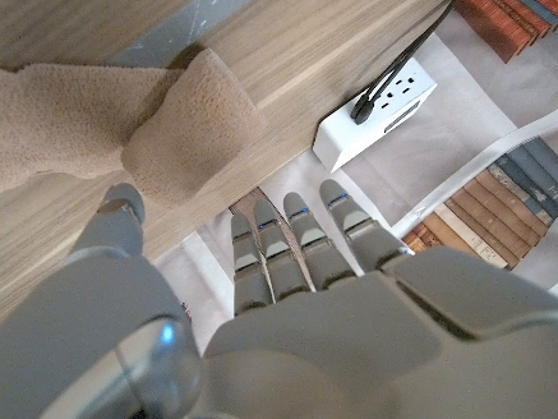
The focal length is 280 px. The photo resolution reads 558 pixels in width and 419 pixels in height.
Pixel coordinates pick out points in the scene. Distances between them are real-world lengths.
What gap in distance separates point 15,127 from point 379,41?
294 mm

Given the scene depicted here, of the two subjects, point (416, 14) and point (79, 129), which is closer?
point (79, 129)

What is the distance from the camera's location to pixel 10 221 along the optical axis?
0.526 feet

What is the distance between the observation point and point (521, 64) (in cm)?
38.5

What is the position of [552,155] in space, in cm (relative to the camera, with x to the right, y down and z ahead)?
(34.1, -6.2, 40.1)

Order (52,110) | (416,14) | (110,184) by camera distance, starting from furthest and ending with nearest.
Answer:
(416,14) > (110,184) > (52,110)

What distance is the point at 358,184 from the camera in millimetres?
406

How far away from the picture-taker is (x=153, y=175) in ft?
0.49

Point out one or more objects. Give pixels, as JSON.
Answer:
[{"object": "white power strip", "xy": [384, 106]}]

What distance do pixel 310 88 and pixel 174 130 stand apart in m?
0.17

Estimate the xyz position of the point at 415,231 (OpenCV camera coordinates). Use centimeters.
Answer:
(17.4, 2.8, 39.0)

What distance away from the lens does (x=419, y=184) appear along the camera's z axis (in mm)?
405

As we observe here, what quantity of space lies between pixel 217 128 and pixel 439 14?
311 millimetres

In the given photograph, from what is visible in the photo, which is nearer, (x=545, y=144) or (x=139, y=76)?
(x=139, y=76)

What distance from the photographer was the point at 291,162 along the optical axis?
16.06 inches

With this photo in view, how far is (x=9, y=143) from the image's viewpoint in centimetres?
12.0

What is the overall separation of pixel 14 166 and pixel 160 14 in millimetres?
98

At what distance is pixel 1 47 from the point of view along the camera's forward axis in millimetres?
96
